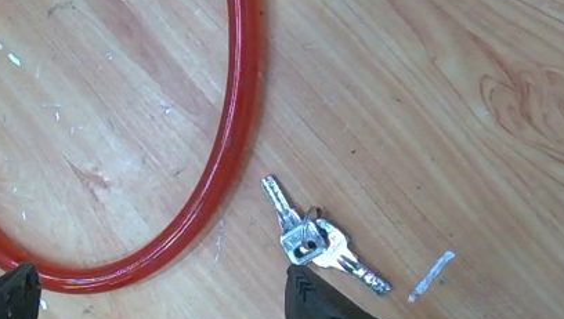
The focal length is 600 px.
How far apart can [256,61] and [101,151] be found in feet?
0.285

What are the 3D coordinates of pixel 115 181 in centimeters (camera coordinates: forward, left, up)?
(27.7, 8.0, -1.0)

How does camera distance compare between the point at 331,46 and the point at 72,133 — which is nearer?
the point at 331,46

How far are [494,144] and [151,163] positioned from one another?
14.4 centimetres

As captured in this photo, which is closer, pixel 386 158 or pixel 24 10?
pixel 386 158

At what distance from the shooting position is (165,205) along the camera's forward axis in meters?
0.272

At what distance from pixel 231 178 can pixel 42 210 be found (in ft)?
0.340

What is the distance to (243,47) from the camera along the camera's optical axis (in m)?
0.252

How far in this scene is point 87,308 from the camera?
28.3 cm

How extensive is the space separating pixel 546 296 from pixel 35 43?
25.2 centimetres

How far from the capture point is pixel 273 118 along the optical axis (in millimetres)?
261

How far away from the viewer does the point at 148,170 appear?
0.274 m

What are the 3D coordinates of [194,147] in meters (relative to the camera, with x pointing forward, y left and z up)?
(0.269, 0.040, 0.006)

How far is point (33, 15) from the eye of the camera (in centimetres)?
28.4

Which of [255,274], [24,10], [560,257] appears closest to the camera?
[560,257]

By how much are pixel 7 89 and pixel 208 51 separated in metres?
0.109

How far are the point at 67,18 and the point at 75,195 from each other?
86 mm

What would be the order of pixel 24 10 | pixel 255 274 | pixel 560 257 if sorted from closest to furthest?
pixel 560 257 → pixel 255 274 → pixel 24 10

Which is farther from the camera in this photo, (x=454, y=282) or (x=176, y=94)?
(x=176, y=94)

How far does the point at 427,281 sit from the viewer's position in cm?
25.0

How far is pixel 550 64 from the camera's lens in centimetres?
23.9

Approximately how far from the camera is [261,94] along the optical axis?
10.29 inches

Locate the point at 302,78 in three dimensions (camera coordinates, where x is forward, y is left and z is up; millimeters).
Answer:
(258, -7, 34)
